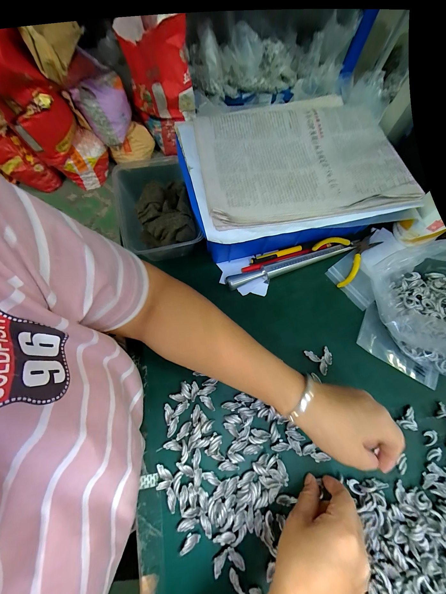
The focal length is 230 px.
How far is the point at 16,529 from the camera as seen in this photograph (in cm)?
15.0

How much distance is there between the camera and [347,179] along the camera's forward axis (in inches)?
12.17

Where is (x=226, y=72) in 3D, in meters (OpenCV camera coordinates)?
(0.018, -1.133, 1.164)

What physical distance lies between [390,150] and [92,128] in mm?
2485

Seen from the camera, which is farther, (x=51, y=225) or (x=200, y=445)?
(x=200, y=445)

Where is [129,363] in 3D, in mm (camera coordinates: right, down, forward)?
(-95, 68, 236)

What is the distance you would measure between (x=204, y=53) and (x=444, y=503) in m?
1.650

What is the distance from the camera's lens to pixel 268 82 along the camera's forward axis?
4.141 feet

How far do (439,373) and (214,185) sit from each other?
40.6 centimetres

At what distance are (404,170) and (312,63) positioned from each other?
1.420m

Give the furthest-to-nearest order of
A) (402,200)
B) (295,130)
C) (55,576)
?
(295,130) → (402,200) → (55,576)

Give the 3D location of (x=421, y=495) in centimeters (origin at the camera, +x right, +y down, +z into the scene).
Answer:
(23.5, 23.6, 27.4)

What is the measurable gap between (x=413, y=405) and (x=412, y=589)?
18.0 centimetres

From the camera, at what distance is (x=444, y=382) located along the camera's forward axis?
0.323 metres

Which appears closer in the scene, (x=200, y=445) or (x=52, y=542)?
(x=52, y=542)

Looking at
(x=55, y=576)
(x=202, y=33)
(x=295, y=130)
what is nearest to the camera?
(x=55, y=576)

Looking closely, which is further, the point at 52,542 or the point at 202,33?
the point at 202,33

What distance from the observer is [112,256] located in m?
0.195

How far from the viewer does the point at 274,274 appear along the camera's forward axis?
0.357 meters

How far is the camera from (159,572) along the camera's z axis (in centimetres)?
24.5

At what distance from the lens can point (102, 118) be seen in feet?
5.911

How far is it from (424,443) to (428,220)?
30.7 centimetres

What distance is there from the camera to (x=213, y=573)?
0.244 metres
